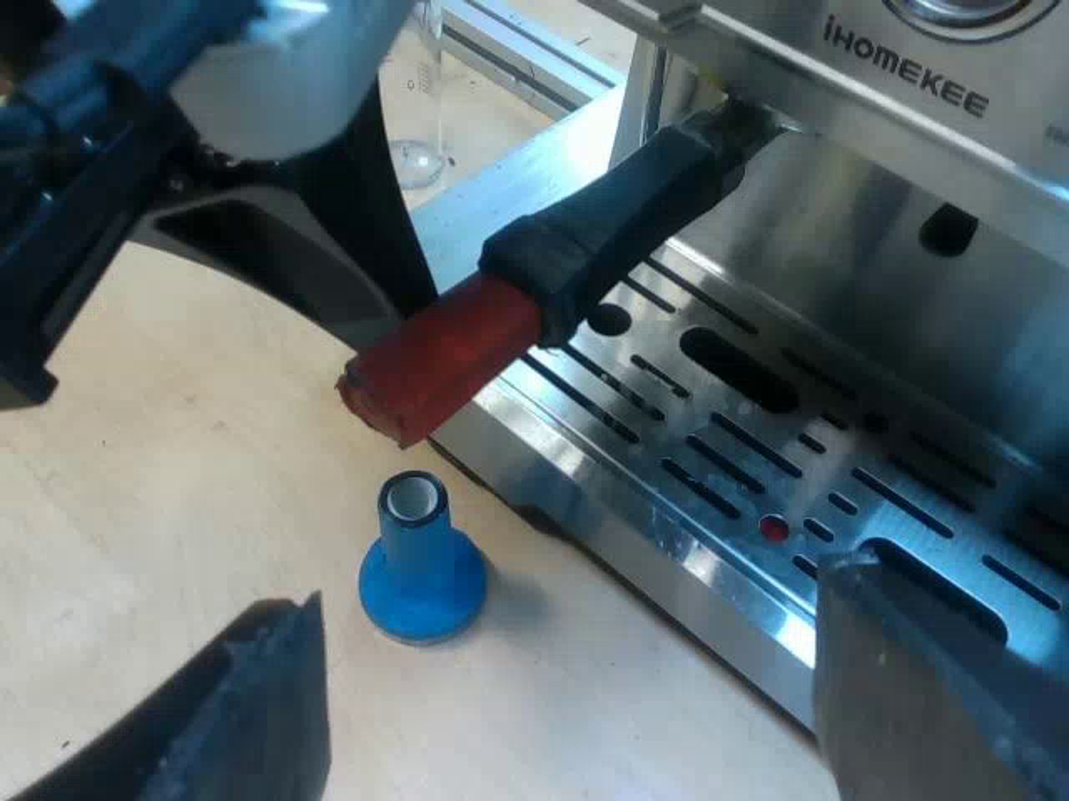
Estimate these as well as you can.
Side to side, the width of the blue tamper seen at (421,568) is about 1.9 inches.
The estimated distance from the blue tamper seen at (421,568) to the handle seen at (617,217) is 6.8 inches.
Between the handle seen at (617,217) and the espresso machine seen at (901,317), the one closer to the camera is the handle.
The z-distance from the camera to the blue tamper seen at (421,568) is 14.9 inches.
